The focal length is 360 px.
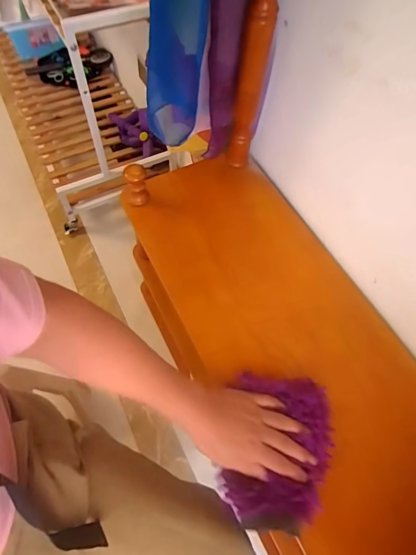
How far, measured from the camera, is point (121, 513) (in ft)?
1.43

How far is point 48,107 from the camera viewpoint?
125.8 centimetres

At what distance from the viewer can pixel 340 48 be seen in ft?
1.46

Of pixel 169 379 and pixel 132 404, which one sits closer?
pixel 169 379

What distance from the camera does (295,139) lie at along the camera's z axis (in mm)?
645

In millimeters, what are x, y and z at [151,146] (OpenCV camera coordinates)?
(-196, -454, 1194)

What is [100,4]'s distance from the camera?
0.72 metres

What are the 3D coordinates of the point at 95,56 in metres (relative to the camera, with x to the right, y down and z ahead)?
(-0.429, -0.846, 1.290)

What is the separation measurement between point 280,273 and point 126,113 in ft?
3.22

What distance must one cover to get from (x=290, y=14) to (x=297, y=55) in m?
0.06

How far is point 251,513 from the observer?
461 mm

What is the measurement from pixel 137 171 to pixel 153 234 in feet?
0.38

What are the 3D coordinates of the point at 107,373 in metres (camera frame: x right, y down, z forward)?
(-0.118, 0.111, 0.424)

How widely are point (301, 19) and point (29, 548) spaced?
73.6 cm

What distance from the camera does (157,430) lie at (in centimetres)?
97.1

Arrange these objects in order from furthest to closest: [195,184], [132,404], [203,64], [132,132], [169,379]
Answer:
[132,132] > [132,404] > [195,184] > [203,64] > [169,379]

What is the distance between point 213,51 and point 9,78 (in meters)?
1.23

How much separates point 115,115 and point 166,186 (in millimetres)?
715

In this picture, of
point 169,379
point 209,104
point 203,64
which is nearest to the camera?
point 169,379

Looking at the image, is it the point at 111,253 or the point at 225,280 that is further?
the point at 111,253

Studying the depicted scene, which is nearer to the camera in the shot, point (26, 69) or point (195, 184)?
point (195, 184)

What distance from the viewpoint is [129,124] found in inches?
47.48

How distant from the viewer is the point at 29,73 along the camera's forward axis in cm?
126.9
